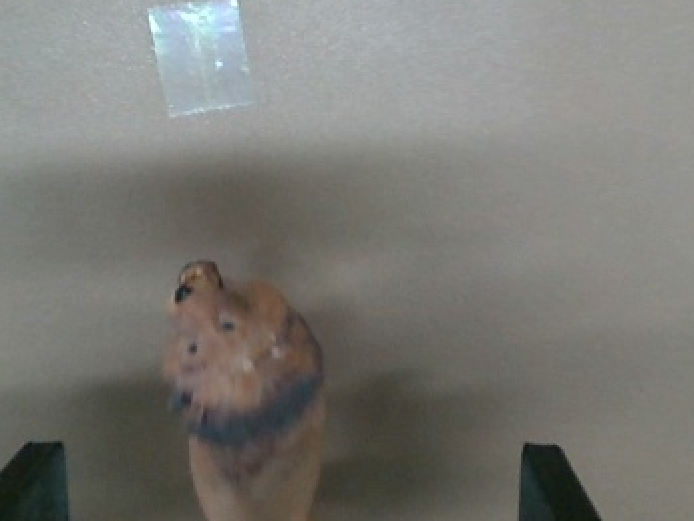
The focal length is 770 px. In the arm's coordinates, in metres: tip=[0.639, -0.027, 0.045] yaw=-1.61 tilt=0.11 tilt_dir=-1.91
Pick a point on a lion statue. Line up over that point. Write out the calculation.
Lion statue: pixel (251, 452)
Where the gripper would land: (295, 463)
Gap right in the image: about -0.009 m
Gap up in the image: about 0.008 m
Image right, in the arm's axes = (cos(yaw), sin(yaw)) = (cos(-1.61), sin(-1.61)) = (-0.039, -0.999)
Image up, in the arm's axes = (-sin(yaw), cos(yaw)) = (0.999, -0.039)
Move = gap right * image right + gap up * image up = -0.009 * (-0.039, -0.999) + 0.008 * (0.999, -0.039) = (0.008, 0.009) m
Target = tip + move = (0.639, -0.027) + (0.008, 0.009) = (0.647, -0.018) m
Distance to move = sqrt(0.008^2 + 0.009^2) = 0.012 m
Lined up already (within 0.02 m)? 0.012 < 0.02, so yes
